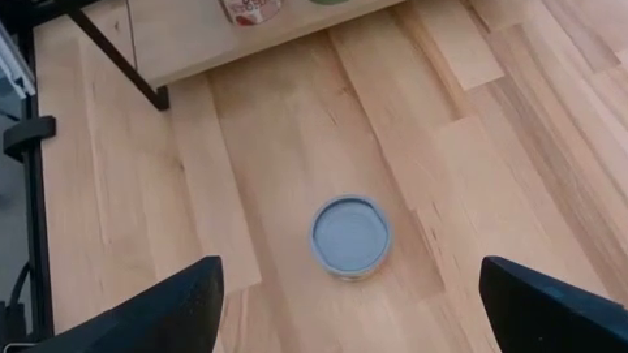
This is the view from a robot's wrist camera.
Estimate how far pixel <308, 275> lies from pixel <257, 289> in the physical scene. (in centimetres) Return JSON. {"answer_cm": 4.5}
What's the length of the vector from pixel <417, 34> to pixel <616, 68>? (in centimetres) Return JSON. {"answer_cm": 18.3}
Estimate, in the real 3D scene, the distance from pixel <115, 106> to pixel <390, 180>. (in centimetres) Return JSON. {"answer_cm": 30.6}
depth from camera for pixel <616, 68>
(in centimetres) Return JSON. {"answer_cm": 38.2}
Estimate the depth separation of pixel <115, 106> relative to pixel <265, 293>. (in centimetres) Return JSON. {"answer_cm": 11.1}
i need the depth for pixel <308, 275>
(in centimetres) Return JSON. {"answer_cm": 35.1}
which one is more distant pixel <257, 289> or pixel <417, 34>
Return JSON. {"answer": "pixel <417, 34>"}
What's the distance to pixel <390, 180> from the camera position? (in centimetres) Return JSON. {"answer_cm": 37.4}
